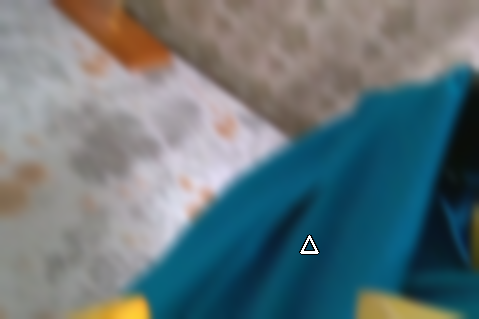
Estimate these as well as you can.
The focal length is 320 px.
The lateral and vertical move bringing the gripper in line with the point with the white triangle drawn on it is 2.2 cm right and 0.2 cm up.
